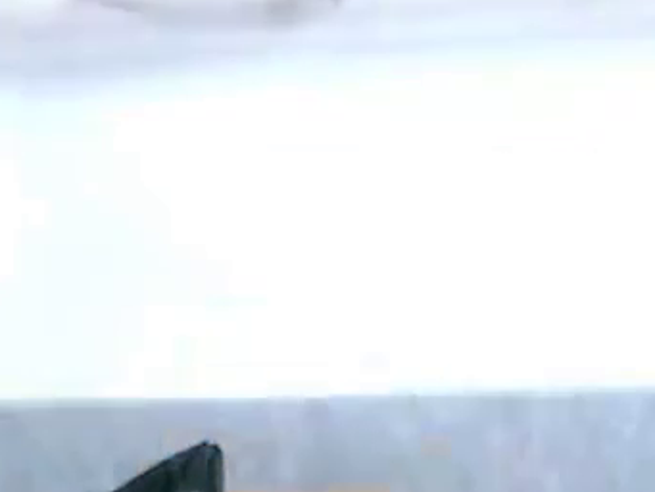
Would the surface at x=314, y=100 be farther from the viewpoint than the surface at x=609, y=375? No.
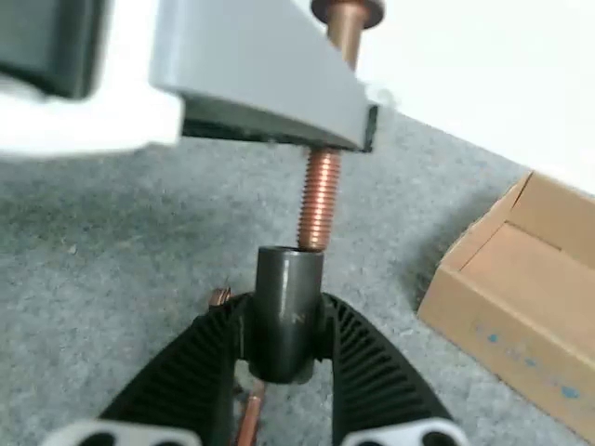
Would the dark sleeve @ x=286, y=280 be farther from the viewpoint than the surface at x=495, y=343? No.
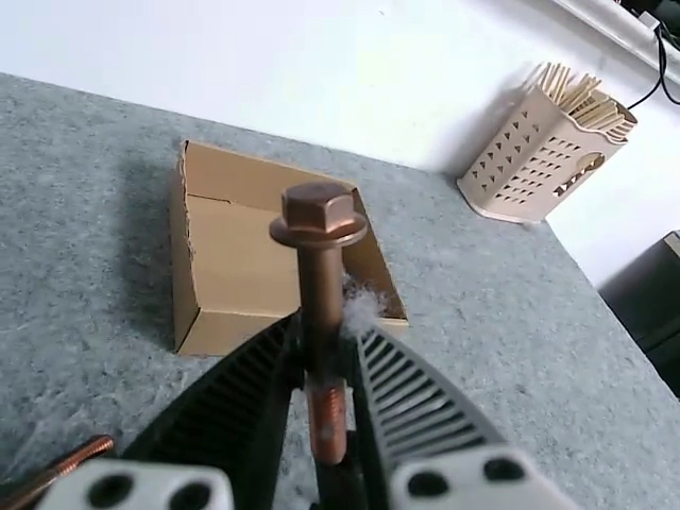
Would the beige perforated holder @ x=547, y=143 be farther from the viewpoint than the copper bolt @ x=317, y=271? Yes.
